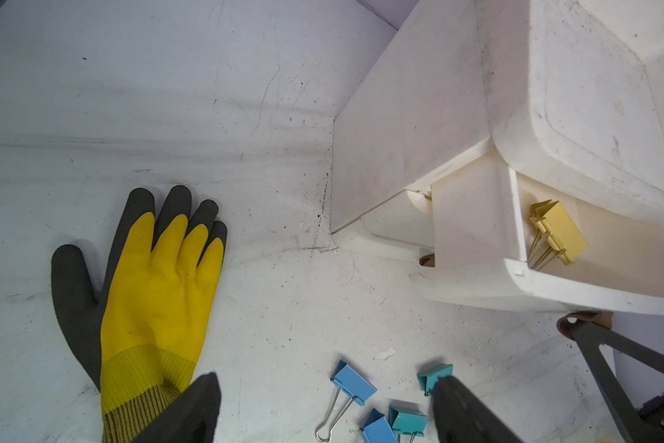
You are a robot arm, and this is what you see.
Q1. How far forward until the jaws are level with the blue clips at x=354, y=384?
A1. 15.0cm

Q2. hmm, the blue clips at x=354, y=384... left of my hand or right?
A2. Right

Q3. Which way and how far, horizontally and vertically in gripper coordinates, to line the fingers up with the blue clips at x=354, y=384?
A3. 2.7cm right; 20.2cm down

